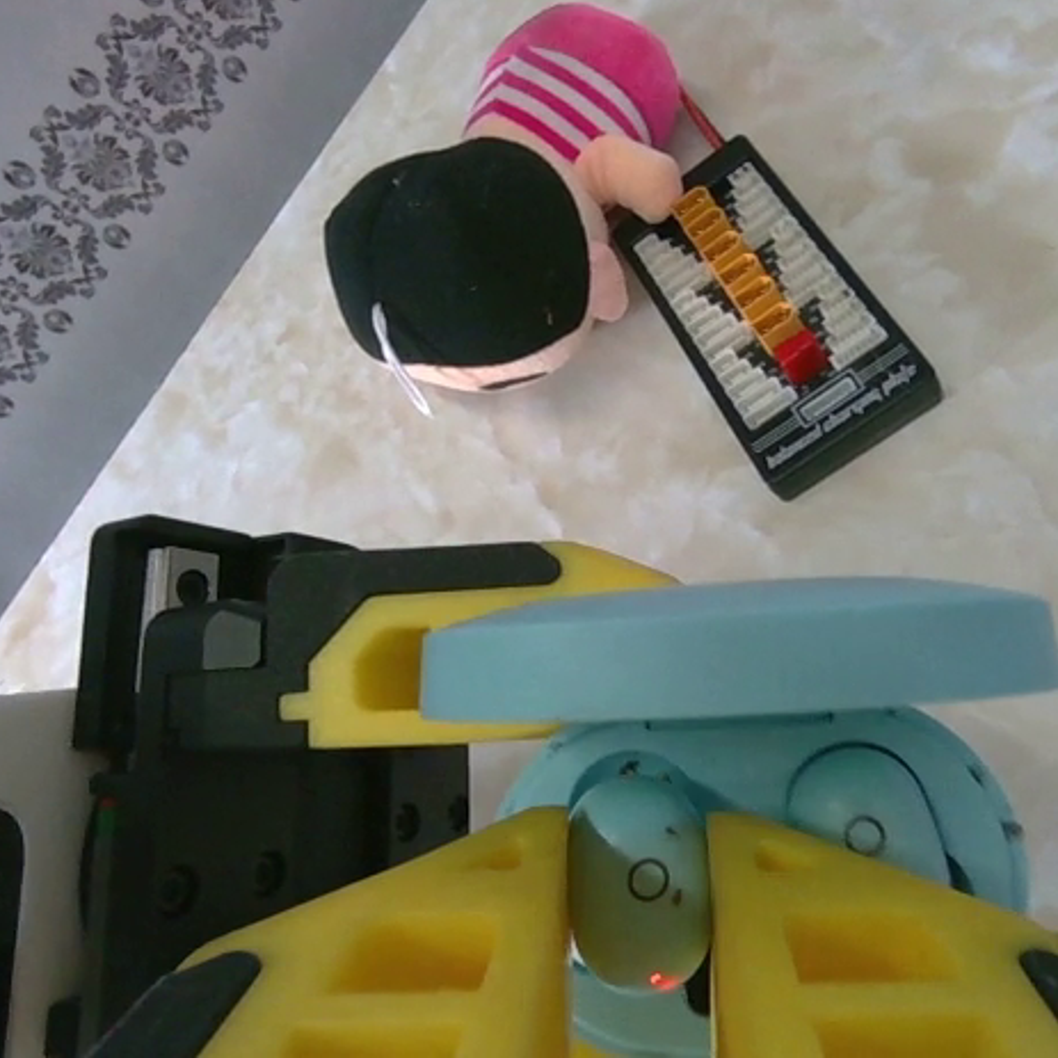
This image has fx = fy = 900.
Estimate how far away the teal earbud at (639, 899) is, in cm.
8.8
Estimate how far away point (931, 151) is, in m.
0.344
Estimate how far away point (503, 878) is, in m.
0.075
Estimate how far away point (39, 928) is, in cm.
11.7
